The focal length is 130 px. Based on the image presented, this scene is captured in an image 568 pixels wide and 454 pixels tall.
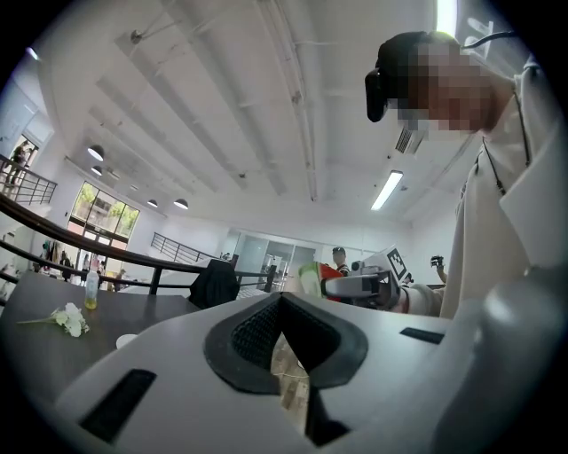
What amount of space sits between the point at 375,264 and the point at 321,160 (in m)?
2.73

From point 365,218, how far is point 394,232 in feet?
2.90

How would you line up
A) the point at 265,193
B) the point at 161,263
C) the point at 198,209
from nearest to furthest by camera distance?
the point at 161,263 < the point at 265,193 < the point at 198,209

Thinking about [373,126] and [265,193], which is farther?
[265,193]

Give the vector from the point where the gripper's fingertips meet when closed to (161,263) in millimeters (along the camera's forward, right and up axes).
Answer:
(800, -1028, -269)

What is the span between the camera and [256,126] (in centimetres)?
231.0

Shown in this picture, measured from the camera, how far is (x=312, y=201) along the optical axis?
3989mm

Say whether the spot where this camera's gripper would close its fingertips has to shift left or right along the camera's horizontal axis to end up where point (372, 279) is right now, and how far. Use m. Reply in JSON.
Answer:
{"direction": "right", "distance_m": 0.135}

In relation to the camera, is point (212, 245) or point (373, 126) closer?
point (373, 126)

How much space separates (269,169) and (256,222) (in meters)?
1.76

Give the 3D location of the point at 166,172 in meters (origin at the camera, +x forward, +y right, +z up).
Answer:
(4.170, -4.542, 2.156)

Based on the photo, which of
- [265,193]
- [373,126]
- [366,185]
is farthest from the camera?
[265,193]

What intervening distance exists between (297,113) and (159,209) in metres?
7.04

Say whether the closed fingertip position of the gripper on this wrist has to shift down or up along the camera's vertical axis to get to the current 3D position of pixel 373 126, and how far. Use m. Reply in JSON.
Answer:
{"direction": "up", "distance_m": 1.607}

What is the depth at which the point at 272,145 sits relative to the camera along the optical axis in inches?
106.66

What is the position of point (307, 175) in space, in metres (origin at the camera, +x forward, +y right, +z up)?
(2.894, 0.606, 1.166)

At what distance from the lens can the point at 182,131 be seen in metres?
2.58

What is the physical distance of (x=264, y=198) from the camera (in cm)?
459.8

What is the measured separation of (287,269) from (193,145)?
5.28 metres

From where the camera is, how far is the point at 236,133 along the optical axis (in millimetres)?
2582

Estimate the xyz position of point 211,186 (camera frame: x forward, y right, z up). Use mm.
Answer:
(4919, -2763, 1600)

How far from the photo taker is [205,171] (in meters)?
4.12

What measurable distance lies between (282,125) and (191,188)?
4945mm

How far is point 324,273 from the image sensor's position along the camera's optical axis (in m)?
0.19

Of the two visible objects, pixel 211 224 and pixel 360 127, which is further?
pixel 211 224

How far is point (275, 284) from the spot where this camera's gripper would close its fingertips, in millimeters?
5523

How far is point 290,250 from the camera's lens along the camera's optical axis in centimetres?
540.8
